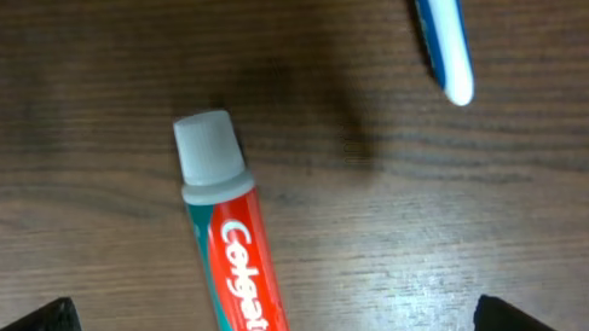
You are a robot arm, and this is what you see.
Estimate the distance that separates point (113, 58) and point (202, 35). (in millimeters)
29 mm.
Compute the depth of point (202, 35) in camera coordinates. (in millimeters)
117 mm.
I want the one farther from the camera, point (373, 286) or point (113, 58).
Point (373, 286).
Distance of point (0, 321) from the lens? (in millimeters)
139 mm.
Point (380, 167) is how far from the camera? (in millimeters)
132 mm.
